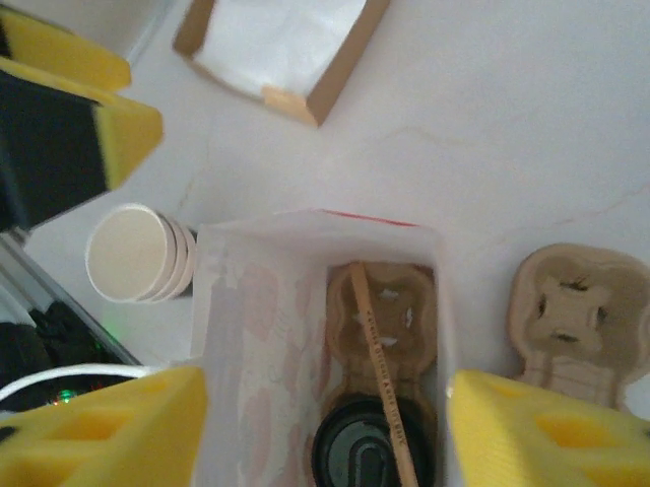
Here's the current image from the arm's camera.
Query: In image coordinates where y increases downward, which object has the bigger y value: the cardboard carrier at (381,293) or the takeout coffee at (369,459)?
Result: the takeout coffee
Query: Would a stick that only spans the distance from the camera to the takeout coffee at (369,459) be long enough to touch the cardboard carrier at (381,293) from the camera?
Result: no
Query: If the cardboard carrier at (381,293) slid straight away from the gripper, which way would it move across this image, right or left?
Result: right
